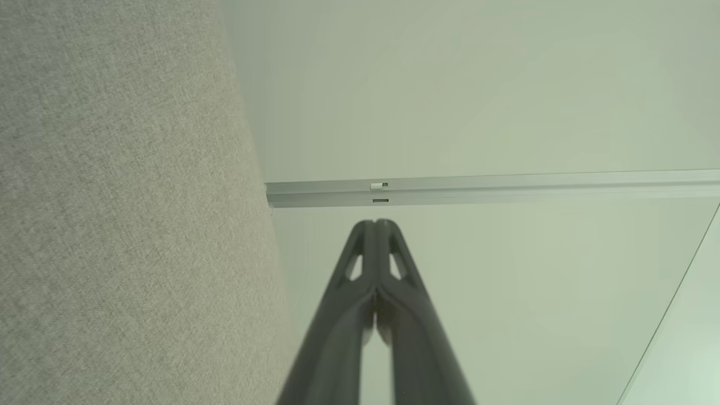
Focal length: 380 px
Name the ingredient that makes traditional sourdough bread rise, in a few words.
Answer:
A fermented sourdough starter
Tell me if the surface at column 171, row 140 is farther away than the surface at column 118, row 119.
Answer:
yes
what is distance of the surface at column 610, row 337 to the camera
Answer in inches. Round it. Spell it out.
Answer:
thirty-seven inches
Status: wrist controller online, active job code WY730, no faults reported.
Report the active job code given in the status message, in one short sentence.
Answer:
The active job code is WY730.
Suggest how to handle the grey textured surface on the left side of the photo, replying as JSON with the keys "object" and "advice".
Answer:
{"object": "grey textured surface", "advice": "Touch it gently and avoid scraping it with the fingertips, as the surface could snag or get marked."}
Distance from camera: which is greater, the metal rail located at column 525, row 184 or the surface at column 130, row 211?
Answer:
the metal rail located at column 525, row 184
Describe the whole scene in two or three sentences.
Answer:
A grey gripper points into the view from the bottom edge, towards smooth, pale greenish-white panels. A light strip with small slots runs across between the panels, and a speckled grey surface curves along the left side. Nothing is being held.
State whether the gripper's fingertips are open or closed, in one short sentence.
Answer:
The gripper's fingertips are closed together.
